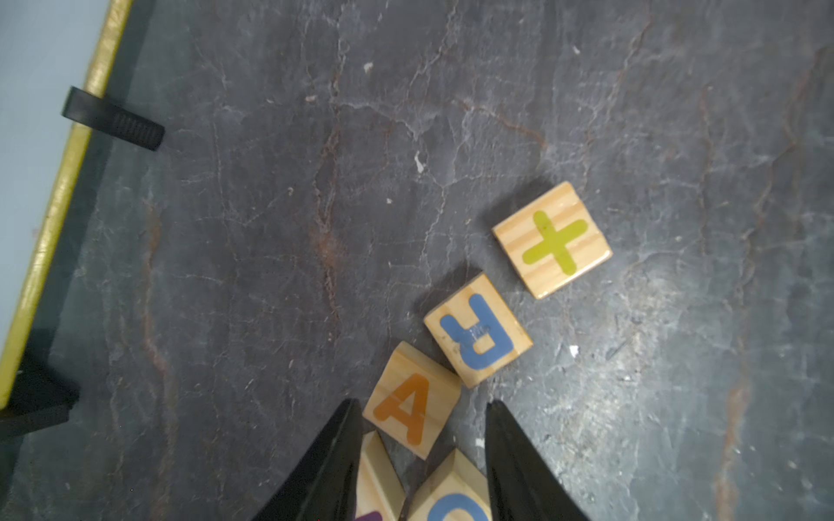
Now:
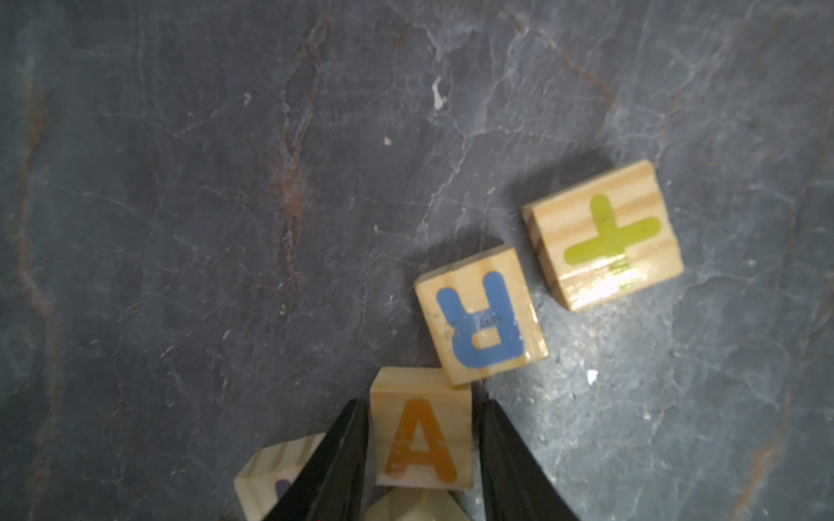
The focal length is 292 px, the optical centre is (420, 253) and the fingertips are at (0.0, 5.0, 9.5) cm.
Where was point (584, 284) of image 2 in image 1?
[542, 276]
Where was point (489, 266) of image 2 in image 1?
[470, 291]
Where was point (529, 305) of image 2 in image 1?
[507, 311]
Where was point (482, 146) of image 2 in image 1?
[456, 191]
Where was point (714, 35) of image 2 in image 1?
[605, 85]
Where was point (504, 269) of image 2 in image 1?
[481, 290]
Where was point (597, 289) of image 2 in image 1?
[551, 278]
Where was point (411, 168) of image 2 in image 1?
[408, 216]
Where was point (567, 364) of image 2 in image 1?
[552, 344]
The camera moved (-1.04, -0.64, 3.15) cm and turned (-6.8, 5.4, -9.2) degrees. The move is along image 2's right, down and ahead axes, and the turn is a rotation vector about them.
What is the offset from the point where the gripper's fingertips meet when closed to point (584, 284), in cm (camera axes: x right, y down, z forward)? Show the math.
Match in image 1: (542, 276)
Lens distortion: small
Corrected for the turn = (542, 276) rotated by (6.8, -5.4, 9.2) degrees = (508, 258)
Disparity in x = 508 − 584 = -76 px
Pixels from centre = 508 − 420 = 88 px
Depth = (focal length × move right − pixels from centre × move ahead) / disparity = (292 × (-1.04) − 88 × 3.15) / (-76) = (-303.68 − 277.2) / (-76) = -580.88 / (-76) = 7.6 cm
Right of the camera = (x − centre x) × depth / focal length = (584 − 420) × 7.6 / 292 = 4.3 cm
Down from the camera = (y − centre y) × depth / focal length = (284 − 253) × 7.6 / 292 = 0.8 cm
From the fingertips = (right, down, depth) − fingertips = (4.3, 0.8, 7.6) − (0.0, 5.0, 9.5) = (4.3, -4.2, -1.9) cm
Between the fingers? no
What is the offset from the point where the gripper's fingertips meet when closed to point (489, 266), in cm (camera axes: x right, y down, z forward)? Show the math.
Match in image 1: (470, 291)
Lens distortion: small
Corrected for the turn = (470, 291) rotated by (6.8, -5.4, 9.2) degrees = (438, 261)
Disparity in x = 438 − 489 = -51 px
Pixels from centre = 438 − 420 = 18 px
Depth = (focal length × move right − pixels from centre × move ahead) / disparity = (292 × (-1.04) − 18 × 3.15) / (-51) = (-303.68 − 56.7) / (-51) = -360.38 / (-51) = 7.1 cm
Right of the camera = (x − centre x) × depth / focal length = (489 − 420) × 7.1 / 292 = 1.7 cm
Down from the camera = (y − centre y) × depth / focal length = (266 − 253) × 7.1 / 292 = 0.3 cm
From the fingertips = (right, down, depth) − fingertips = (1.7, 0.3, 7.1) − (0.0, 5.0, 9.5) = (1.7, -4.7, -2.4) cm
Between the fingers? no
